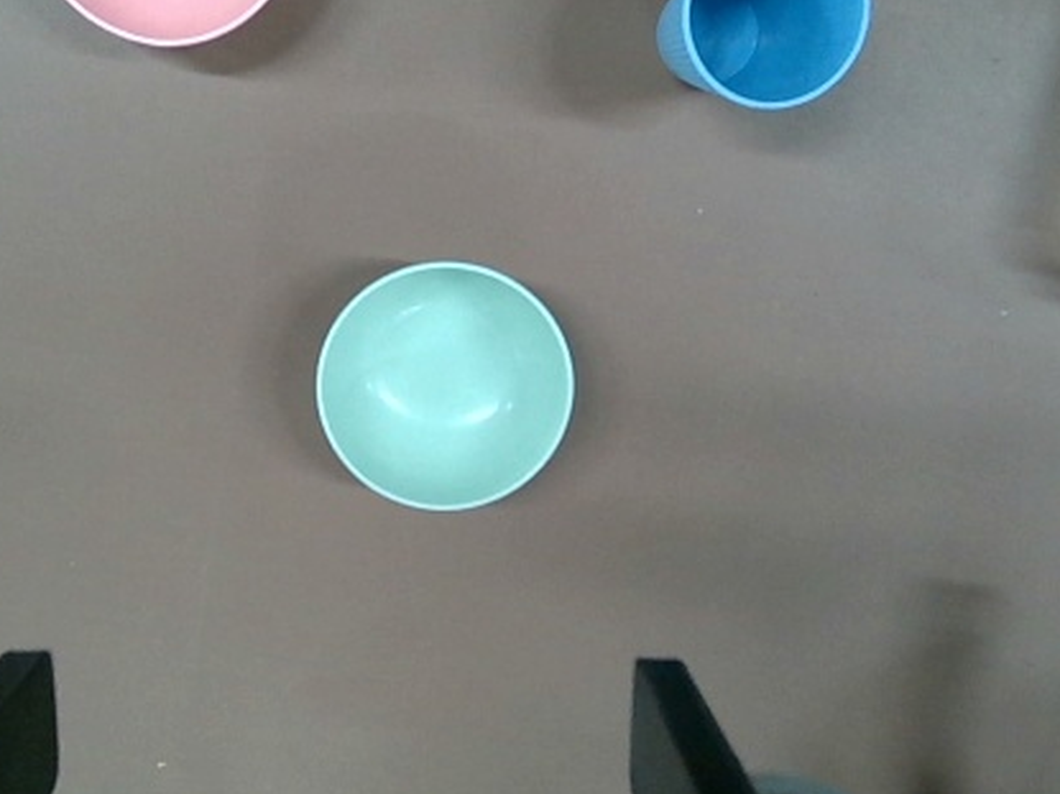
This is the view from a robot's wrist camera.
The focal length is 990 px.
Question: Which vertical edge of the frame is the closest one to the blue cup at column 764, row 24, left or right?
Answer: Right.

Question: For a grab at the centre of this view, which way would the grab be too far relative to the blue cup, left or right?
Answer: Left.

